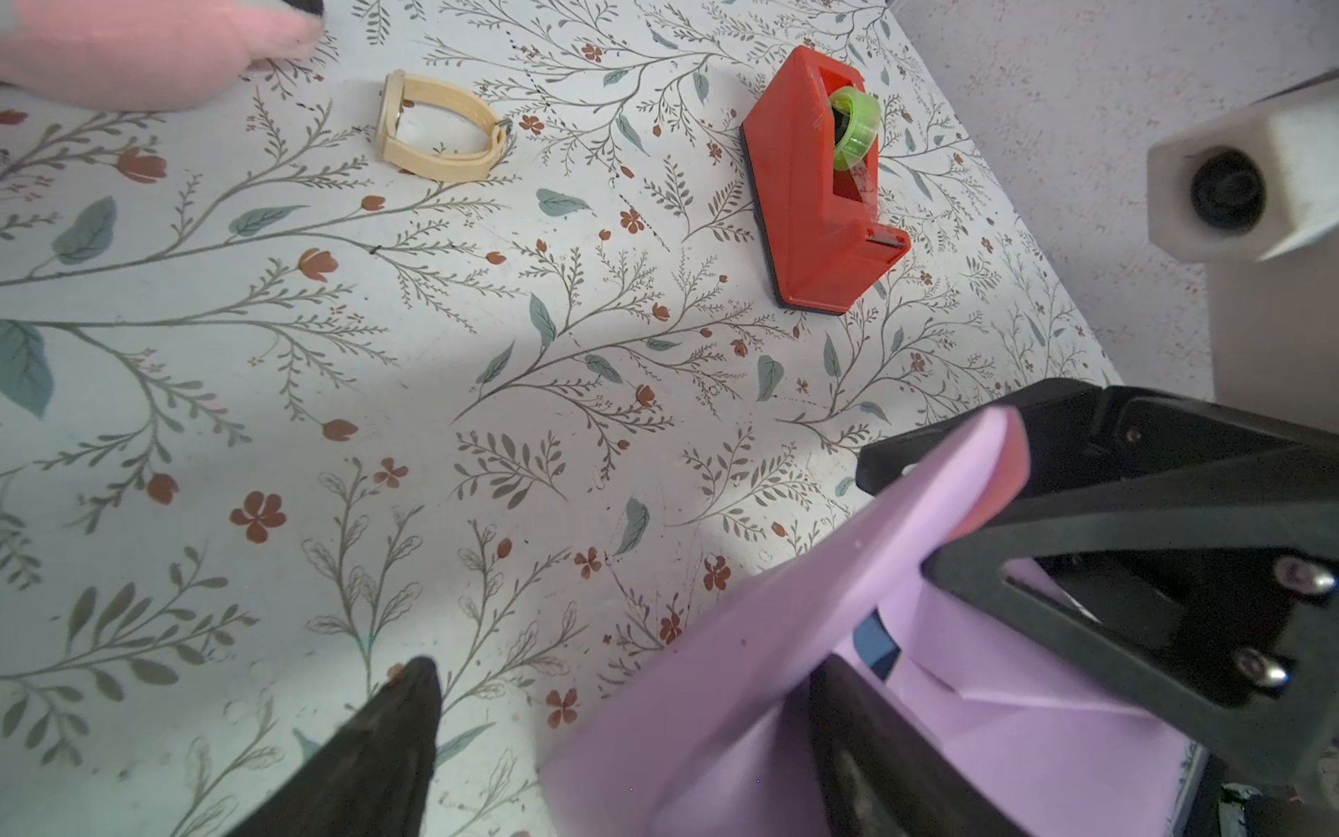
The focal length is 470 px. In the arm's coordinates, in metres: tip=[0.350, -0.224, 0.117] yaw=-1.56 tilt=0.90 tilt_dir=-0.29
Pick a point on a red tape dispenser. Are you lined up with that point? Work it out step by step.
Red tape dispenser: pixel (818, 189)
Spot straight below the gripper: (526, 650)
Gap right in the picture ≈ 0.154 m
Gap up in the picture ≈ 0.243 m
Picture right, in the arm's axes = (cos(yaw), sin(yaw)) = (cos(-1.56), sin(-1.56)) = (0.011, -1.000)
Picture up, in the arm's axes = (-sin(yaw), cos(yaw)) = (1.000, 0.011)
Move = gap right × picture right + gap up × picture up = 0.154 × (0.011, -1.000) + 0.243 × (1.000, 0.011) = (0.245, -0.151) m
Goal = tip + move = (0.350, -0.224) + (0.245, -0.151) = (0.595, -0.375) m
Length of the move = √(0.245² + (-0.151)²) = 0.288 m
Lined up (within 0.02 m)? 0.288 ≥ 0.02, so no
